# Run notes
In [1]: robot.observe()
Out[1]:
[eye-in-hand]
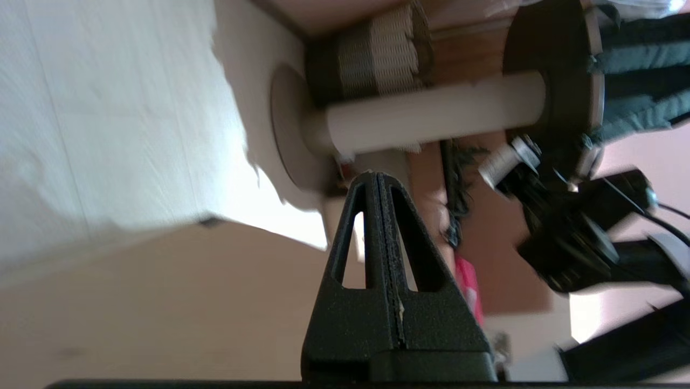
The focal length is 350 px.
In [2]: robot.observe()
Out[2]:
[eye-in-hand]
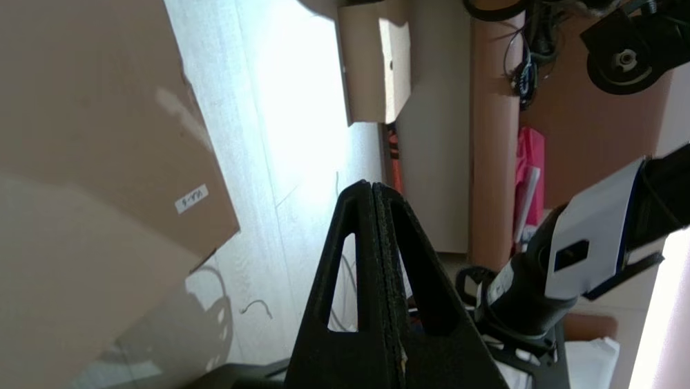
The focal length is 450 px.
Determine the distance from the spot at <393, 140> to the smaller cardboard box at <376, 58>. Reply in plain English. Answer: ~43 cm
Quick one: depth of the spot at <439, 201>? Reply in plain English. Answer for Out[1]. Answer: It's about 134 cm away.
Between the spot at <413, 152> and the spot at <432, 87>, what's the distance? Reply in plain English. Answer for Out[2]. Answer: Best guess: 21 cm.
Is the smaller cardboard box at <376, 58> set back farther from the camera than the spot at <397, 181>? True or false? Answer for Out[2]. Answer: false
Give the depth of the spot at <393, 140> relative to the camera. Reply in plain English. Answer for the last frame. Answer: 147 cm, roughly.
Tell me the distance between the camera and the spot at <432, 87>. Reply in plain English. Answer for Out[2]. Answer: Its depth is about 136 cm.
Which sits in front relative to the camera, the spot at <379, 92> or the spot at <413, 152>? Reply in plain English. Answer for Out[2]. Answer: It's the spot at <379, 92>.
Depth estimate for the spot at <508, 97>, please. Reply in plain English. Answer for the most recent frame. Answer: It's 129 cm away.
